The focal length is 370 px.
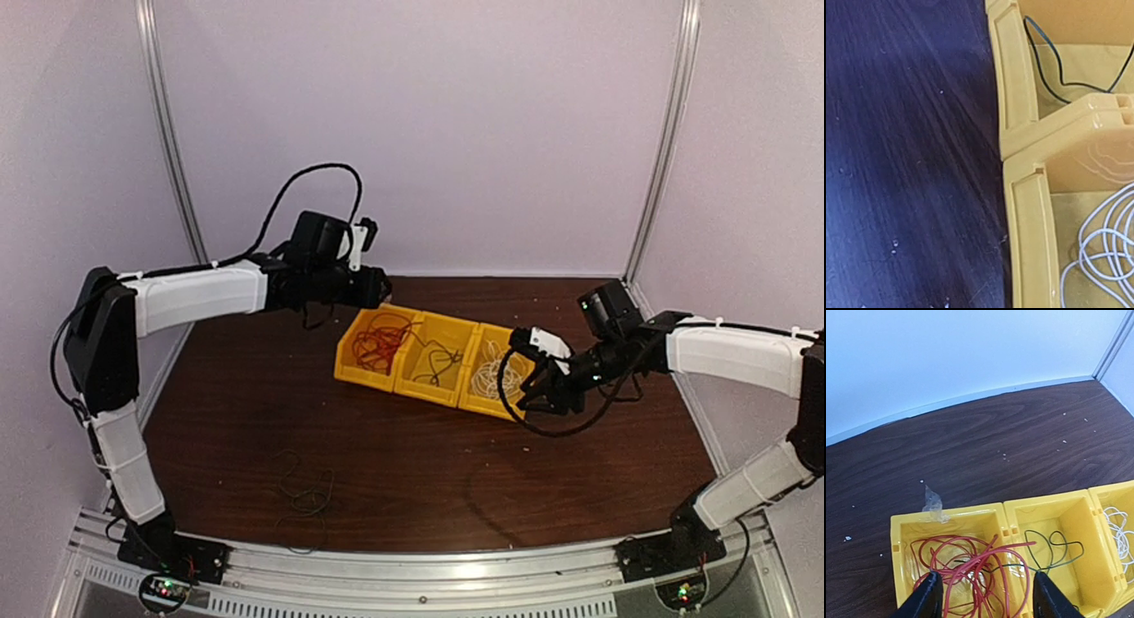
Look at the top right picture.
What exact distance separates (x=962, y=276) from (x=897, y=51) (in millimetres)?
180

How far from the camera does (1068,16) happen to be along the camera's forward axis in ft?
0.775

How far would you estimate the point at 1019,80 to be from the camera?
0.213 meters

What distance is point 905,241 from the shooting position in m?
0.216

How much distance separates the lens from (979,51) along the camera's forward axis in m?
0.280

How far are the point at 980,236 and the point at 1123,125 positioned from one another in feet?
0.350

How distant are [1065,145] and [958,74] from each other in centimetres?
12.7

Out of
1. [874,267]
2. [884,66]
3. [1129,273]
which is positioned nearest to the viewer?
[1129,273]

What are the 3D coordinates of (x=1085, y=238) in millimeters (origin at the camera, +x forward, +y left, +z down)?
(208, -62, 49)

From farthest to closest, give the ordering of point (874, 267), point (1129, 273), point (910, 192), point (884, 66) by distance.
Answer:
point (884, 66)
point (910, 192)
point (874, 267)
point (1129, 273)

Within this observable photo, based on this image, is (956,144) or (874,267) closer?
(874,267)

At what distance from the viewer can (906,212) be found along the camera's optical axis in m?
0.224

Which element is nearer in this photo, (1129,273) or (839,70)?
(1129,273)

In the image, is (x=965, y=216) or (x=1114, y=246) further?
(x=965, y=216)

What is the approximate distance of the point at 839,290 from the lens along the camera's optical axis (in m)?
0.202

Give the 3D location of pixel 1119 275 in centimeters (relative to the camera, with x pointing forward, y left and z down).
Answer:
(19.6, -8.1, 6.8)

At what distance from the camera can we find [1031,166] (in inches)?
7.19

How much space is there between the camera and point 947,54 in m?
0.280

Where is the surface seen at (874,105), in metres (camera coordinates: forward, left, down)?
(0.261, 0.076, -0.036)

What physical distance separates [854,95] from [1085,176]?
0.175 meters

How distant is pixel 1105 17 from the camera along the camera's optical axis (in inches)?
9.27

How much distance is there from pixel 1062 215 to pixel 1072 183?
0.074ft

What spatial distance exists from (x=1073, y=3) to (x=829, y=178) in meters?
0.200
